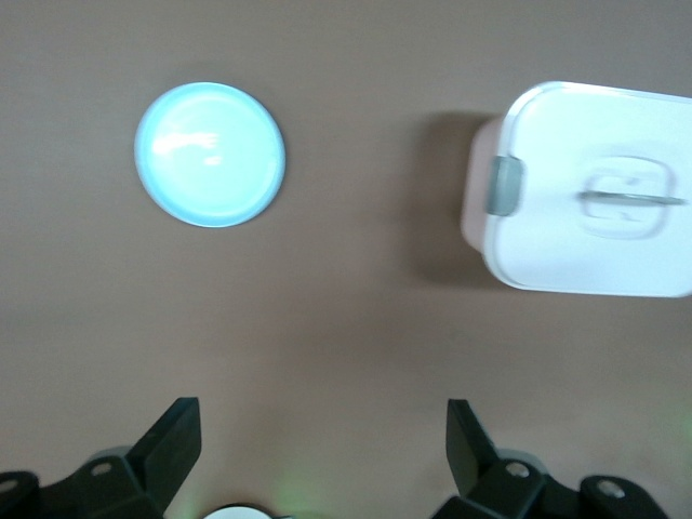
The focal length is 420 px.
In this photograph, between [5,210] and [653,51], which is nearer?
[5,210]

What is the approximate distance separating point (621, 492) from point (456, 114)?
575mm

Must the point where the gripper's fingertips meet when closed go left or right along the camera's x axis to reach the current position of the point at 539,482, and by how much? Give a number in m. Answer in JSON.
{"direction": "right", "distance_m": 0.056}

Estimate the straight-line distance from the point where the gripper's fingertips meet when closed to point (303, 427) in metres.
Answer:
0.555

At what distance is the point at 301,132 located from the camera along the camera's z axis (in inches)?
22.57

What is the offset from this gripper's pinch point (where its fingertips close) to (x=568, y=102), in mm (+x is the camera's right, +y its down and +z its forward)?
(250, -239, 290)

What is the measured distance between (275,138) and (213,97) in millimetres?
93

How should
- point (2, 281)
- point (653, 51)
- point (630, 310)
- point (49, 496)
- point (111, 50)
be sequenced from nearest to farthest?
1. point (49, 496)
2. point (111, 50)
3. point (2, 281)
4. point (653, 51)
5. point (630, 310)

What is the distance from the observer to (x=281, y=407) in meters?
0.664

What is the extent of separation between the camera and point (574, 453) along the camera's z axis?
2.506 ft

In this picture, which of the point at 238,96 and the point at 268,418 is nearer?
the point at 238,96

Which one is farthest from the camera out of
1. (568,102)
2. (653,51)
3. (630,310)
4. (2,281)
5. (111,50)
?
(630,310)

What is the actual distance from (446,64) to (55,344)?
2.226 ft

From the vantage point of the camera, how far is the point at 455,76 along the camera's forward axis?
58.2 cm

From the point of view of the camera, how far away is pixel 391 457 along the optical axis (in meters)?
0.713

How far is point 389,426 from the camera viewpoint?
698 millimetres

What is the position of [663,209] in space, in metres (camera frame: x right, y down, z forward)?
(0.378, -0.066, 0.500)

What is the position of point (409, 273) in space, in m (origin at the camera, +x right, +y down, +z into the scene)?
(0.091, 0.014, 0.640)

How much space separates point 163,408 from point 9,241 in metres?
0.314

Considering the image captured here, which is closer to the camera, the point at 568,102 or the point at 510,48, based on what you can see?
the point at 568,102

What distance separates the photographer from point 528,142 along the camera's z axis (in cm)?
45.9

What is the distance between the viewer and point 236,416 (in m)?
0.657

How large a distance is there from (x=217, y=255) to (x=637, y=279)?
1.819 ft

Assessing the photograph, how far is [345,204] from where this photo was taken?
604 millimetres

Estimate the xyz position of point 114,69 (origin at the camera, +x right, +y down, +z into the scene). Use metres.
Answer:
(-0.298, -0.246, 0.525)

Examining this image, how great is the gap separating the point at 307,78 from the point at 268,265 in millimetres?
263

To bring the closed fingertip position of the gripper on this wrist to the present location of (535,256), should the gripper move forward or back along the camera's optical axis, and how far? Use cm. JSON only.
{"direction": "forward", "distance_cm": 32.8}
